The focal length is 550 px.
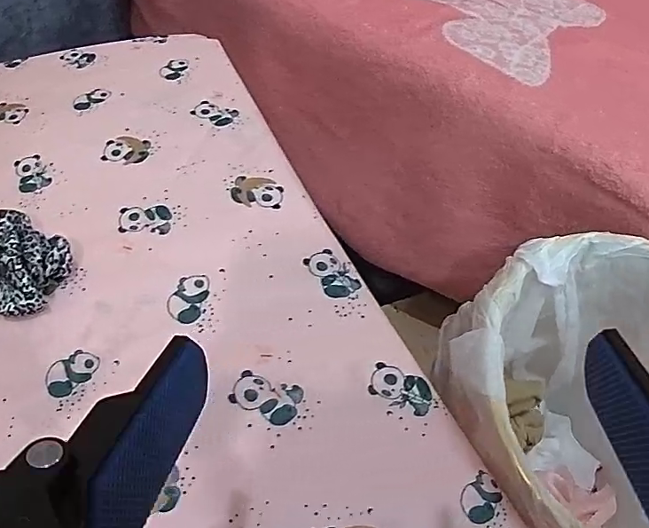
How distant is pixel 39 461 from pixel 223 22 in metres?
0.532

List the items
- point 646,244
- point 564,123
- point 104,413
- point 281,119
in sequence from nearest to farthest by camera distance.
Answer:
point 104,413 → point 646,244 → point 564,123 → point 281,119

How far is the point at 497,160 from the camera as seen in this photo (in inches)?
16.45

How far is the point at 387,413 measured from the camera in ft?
0.881

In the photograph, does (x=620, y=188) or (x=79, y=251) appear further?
(x=620, y=188)

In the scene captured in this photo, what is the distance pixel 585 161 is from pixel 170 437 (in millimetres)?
372

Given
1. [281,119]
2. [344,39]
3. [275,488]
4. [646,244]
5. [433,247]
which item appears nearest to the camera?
[275,488]

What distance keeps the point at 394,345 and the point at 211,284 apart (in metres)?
0.106

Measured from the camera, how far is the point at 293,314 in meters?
0.299

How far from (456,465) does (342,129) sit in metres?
0.340

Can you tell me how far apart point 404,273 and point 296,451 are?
0.310 metres

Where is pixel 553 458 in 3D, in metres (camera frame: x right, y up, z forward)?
(0.201, -0.183, 0.444)

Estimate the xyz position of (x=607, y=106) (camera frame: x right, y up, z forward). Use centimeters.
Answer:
(24.3, 13.2, 41.2)

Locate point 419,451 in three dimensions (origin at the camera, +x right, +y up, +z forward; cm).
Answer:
(4.5, -9.4, 25.7)

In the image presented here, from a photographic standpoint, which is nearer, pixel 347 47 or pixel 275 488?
pixel 275 488

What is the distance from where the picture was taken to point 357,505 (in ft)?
0.779

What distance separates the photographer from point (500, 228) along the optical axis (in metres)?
0.453

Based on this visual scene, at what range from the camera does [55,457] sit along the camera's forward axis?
0.080 metres

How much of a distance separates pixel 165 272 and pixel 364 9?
0.295 meters

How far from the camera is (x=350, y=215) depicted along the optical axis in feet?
1.794

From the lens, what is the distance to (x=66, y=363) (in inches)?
10.21

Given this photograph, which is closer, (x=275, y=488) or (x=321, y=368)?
(x=275, y=488)

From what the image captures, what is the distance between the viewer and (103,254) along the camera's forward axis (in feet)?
0.996
